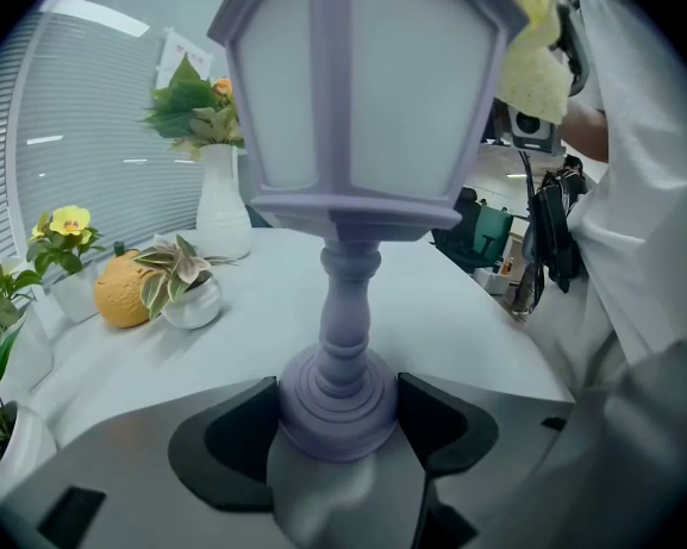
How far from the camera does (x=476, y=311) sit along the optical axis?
20.0 cm

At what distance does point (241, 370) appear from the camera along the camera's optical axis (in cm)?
10.8

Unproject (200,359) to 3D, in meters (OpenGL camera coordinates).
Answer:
(-0.113, -0.065, -0.110)

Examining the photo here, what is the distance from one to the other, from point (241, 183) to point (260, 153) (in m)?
2.216

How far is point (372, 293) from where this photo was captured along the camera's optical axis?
0.224m

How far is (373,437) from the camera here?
67mm

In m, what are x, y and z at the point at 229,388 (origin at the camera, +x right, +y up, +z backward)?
(-0.048, -0.048, -0.059)

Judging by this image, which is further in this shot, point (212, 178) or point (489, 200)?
point (489, 200)

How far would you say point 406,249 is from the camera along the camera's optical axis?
1.404ft

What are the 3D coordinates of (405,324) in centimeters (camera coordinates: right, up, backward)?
(6.3, -5.0, -17.3)

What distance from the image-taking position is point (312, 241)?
1.432ft

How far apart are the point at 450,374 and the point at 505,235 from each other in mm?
2517

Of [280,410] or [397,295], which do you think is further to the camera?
[397,295]

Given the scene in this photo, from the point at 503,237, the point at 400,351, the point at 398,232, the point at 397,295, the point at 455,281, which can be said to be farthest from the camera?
the point at 503,237

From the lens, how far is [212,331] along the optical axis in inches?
5.45

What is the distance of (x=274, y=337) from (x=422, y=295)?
0.614ft

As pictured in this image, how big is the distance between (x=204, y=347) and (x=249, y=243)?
249mm

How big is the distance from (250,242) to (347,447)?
14.06 inches

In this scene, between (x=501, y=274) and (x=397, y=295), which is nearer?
(x=397, y=295)

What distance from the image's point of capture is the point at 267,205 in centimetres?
4.2

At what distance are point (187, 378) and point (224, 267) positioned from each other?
220mm

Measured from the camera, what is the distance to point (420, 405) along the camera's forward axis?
61mm

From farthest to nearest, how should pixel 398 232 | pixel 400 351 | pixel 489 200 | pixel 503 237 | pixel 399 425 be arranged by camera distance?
pixel 489 200 → pixel 503 237 → pixel 400 351 → pixel 399 425 → pixel 398 232
